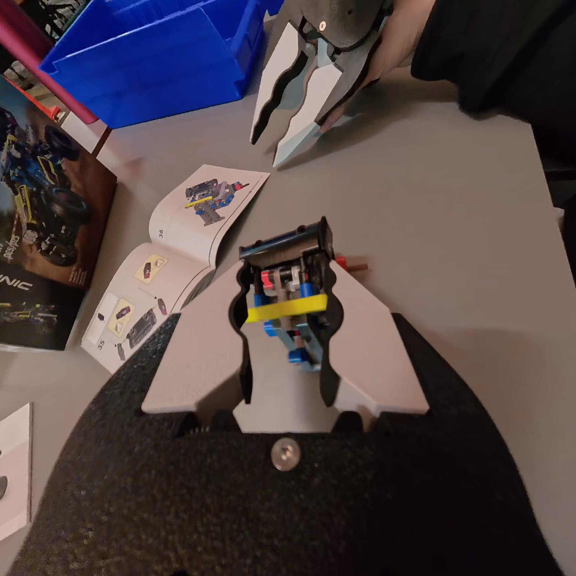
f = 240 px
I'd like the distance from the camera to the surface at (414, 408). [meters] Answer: 0.062 m.
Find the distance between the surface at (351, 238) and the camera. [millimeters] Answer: 220 mm.
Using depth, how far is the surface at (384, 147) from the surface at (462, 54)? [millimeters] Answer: 85 mm.
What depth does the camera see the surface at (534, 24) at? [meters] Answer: 0.172 m.
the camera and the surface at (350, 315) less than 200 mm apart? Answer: Yes.
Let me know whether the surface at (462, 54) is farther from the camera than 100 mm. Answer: Yes.
